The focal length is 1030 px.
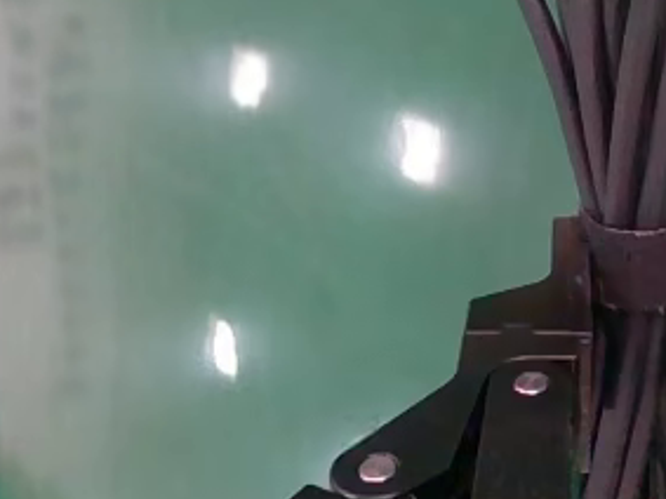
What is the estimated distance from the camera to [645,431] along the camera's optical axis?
5.93 inches

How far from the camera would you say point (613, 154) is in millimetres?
143

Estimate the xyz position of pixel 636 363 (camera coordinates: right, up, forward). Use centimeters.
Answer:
(4.5, -1.7, 14.9)

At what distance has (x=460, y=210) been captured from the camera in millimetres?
591

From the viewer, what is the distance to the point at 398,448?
0.378 ft

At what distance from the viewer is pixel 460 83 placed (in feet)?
1.89

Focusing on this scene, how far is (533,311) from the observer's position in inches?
5.48

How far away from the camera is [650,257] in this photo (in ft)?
0.47

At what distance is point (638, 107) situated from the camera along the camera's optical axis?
0.14m

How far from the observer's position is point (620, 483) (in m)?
0.15
